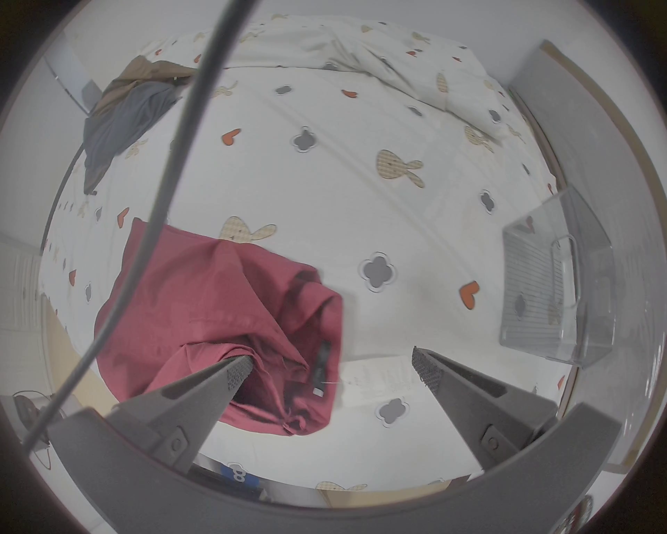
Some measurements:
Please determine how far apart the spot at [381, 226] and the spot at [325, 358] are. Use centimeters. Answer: Just about 17.6cm.
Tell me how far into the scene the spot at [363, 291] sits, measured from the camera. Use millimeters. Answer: Around 218mm.
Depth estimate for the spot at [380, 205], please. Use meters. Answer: Its depth is about 0.239m.
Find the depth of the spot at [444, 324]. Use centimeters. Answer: It's about 21.5cm away.
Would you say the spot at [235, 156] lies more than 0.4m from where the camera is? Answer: No.
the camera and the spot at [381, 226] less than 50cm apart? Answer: Yes.
